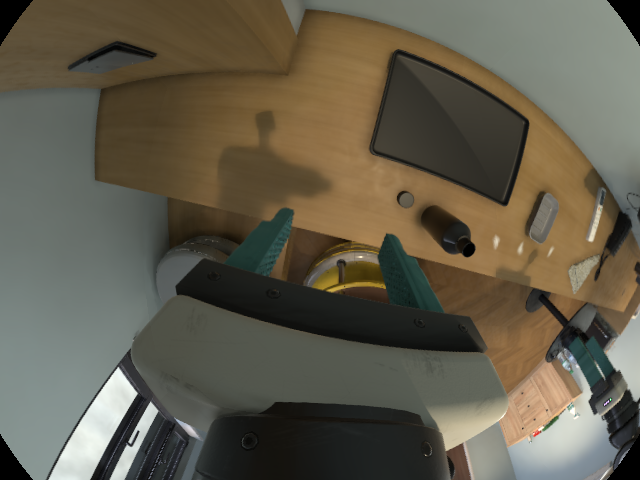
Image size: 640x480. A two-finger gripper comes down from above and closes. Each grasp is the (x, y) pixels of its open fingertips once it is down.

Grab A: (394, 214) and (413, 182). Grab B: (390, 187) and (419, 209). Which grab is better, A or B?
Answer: A

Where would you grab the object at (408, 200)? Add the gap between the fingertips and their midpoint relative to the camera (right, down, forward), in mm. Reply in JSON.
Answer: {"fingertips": [[396, 208], [412, 188]], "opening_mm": 51, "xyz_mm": [157, -77, 396]}

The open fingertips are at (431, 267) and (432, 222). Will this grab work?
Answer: No

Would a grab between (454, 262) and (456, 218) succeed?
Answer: Yes

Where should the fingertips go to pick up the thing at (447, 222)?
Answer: [[442, 261], [472, 217]]

